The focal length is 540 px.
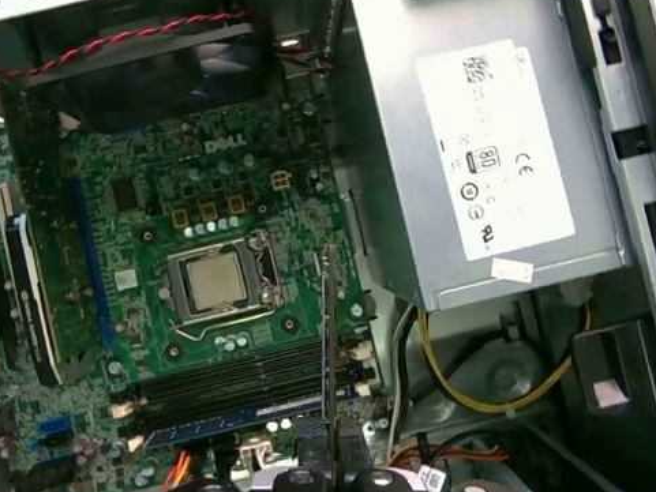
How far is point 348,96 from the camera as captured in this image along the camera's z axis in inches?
10.41

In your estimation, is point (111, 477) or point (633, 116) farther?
point (111, 477)

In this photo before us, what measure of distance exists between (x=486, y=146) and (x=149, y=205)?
210 mm

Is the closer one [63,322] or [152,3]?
[152,3]

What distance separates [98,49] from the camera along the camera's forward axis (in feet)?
0.634

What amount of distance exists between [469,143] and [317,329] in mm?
176

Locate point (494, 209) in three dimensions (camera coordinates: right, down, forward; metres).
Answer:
(0.062, -0.014, 0.206)

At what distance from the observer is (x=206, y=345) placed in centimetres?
34.0

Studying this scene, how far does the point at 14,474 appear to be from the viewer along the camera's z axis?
32.5cm

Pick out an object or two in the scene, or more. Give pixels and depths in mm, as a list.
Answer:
- bluish stick [225,420]: 322 mm

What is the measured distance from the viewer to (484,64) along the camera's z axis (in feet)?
0.675

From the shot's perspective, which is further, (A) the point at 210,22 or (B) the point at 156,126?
(B) the point at 156,126

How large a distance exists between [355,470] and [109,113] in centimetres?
20.4

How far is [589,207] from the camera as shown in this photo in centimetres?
20.8

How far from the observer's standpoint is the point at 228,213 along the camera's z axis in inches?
13.31

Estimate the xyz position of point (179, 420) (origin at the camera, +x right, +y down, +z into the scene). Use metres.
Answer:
(-0.092, 0.108, 0.333)

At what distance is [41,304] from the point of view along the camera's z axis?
26.4 centimetres

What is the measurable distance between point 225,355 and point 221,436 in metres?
0.048
